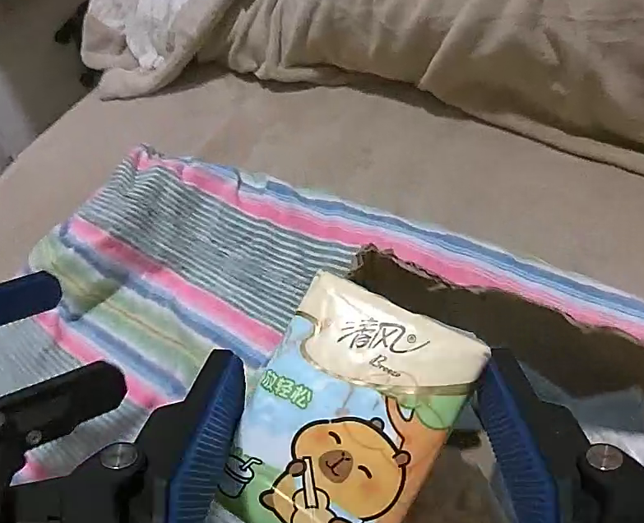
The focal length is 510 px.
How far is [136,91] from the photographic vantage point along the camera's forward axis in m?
0.588

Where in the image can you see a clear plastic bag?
(467, 518)

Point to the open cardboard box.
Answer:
(615,337)

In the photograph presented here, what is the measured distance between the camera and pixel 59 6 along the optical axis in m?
1.416

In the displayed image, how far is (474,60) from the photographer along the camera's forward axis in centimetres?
36.2

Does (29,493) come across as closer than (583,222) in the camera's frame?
Yes

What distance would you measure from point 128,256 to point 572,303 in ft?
0.996

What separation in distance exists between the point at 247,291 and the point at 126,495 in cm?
27.4

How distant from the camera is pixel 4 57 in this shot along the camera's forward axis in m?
1.335

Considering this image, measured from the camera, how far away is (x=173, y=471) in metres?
0.080

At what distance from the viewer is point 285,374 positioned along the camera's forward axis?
0.389 feet

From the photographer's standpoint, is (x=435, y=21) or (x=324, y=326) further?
(x=435, y=21)

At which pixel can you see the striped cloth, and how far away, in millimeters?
(171, 230), 375 millimeters

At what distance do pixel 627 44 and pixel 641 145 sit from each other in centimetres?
8.5

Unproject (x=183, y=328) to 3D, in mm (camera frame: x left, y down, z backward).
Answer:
(93, 46, -331)

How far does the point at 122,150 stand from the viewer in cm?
52.4

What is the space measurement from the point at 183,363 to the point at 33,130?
1631 mm

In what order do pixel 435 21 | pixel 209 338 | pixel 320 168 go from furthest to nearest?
pixel 320 168
pixel 435 21
pixel 209 338

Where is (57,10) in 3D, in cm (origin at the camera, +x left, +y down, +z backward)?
(93.1, -83.6, -141.4)

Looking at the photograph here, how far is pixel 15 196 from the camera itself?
541 mm
